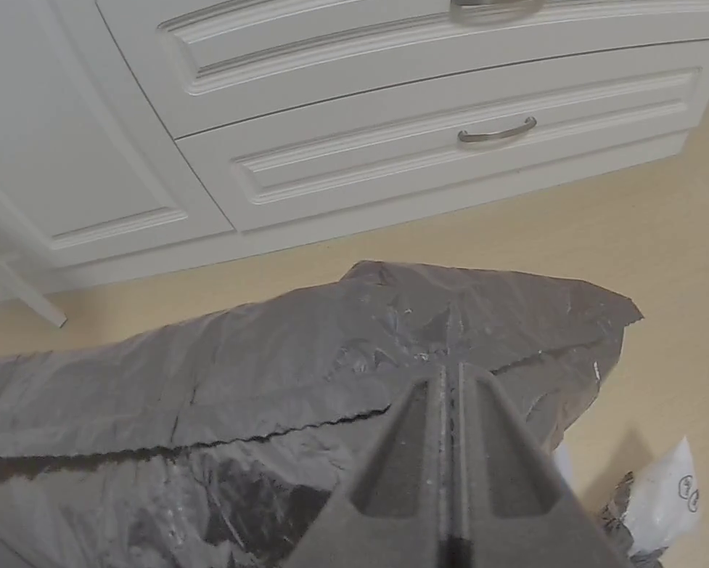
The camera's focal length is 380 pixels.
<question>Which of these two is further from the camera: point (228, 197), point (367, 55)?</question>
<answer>Point (228, 197).</answer>
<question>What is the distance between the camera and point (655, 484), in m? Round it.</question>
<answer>Approximately 0.28 meters.</answer>
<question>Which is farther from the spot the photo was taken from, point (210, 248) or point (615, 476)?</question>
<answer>Point (210, 248).</answer>
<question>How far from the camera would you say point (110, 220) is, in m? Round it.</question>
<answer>Approximately 0.54 meters.</answer>
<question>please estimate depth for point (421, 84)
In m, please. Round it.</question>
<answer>Approximately 0.37 meters.</answer>
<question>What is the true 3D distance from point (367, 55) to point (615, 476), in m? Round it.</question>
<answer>Approximately 0.54 meters.</answer>
